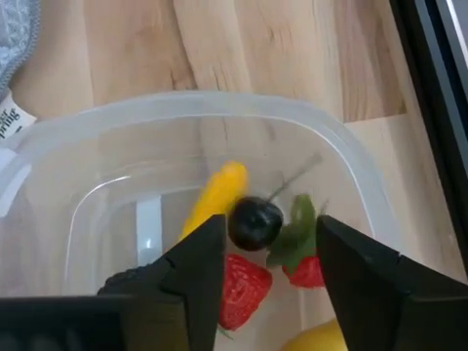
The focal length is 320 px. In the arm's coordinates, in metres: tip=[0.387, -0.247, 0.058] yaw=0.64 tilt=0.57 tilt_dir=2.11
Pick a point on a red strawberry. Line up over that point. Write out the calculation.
Red strawberry: pixel (247, 284)
Going straight down, the gripper lands at: (268, 230)
Error right in the picture ≈ -0.009 m
Error up in the picture ≈ -0.022 m
Picture right, in the arm's axes = (cos(yaw), sin(yaw)) = (cos(0.64), sin(0.64)) = (0.802, 0.597)
Picture up, in the arm's axes = (-sin(yaw), cos(yaw)) = (-0.597, 0.802)
Move = error right × picture right + error up × picture up = -0.009 × (0.802, 0.597) + (-0.022) × (-0.597, 0.802) = (0.006, -0.023) m
Target = tip + move = (0.387, -0.247) + (0.006, -0.023) = (0.393, -0.270) m
Length of the move = √(0.006² + (-0.023)²) = 0.024 m
Lined up before the move (within 0.02 m)? 0.024 ≥ 0.02, so no
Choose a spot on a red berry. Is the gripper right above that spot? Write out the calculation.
Red berry: pixel (305, 277)
Going straight down, the gripper lands at: (268, 230)
Error right in the picture ≈ 0.017 m
Error up in the picture ≈ -0.020 m
Picture right, in the arm's axes = (cos(yaw), sin(yaw)) = (cos(0.64), sin(0.64)) = (0.802, 0.597)
Picture up, in the arm's axes = (-sin(yaw), cos(yaw)) = (-0.597, 0.802)
Move = error right × picture right + error up × picture up = 0.017 × (0.802, 0.597) + (-0.020) × (-0.597, 0.802) = (0.026, -0.006) m
Target = tip + move = (0.387, -0.247) + (0.026, -0.006) = (0.413, -0.253) m
Length of the move = √(0.026² + (-0.006)²) = 0.027 m
Lined up (within 0.02 m)? 0.027 ≥ 0.02, so no
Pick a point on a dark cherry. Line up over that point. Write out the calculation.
Dark cherry: pixel (255, 217)
Going straight down, the gripper lands at: (268, 230)
Error right in the picture ≈ -0.005 m
Error up in the picture ≈ 0.005 m
Picture right, in the arm's axes = (cos(yaw), sin(yaw)) = (cos(0.64), sin(0.64)) = (0.802, 0.597)
Picture up, in the arm's axes = (-sin(yaw), cos(yaw)) = (-0.597, 0.802)
Move = error right × picture right + error up × picture up = -0.005 × (0.802, 0.597) + 0.005 × (-0.597, 0.802) = (-0.007, 0.001) m
Target = tip + move = (0.387, -0.247) + (-0.007, 0.001) = (0.380, -0.246) m
Length of the move = √((-0.007)² + 0.001²) = 0.007 m
Lined up before the move (within 0.02 m)? 0.007 < 0.02, so yes
